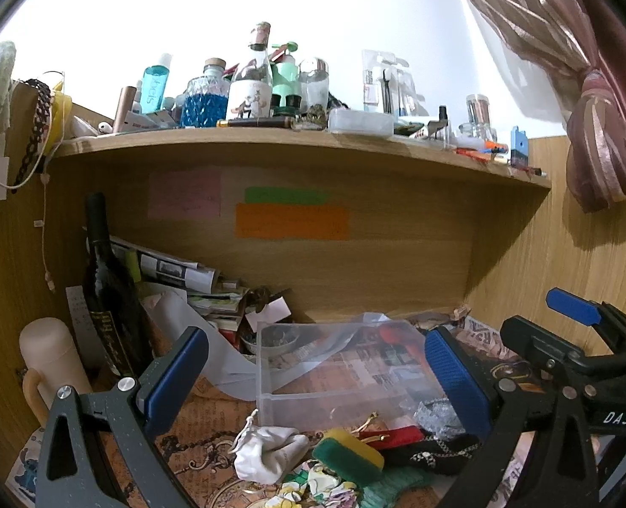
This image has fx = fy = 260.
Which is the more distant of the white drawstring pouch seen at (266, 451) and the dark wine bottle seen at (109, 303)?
The dark wine bottle.

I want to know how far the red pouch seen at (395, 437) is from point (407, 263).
380 mm.

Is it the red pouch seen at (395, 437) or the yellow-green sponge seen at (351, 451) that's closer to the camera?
The yellow-green sponge.

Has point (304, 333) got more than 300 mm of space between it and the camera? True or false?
True.

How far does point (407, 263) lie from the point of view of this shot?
526 mm.

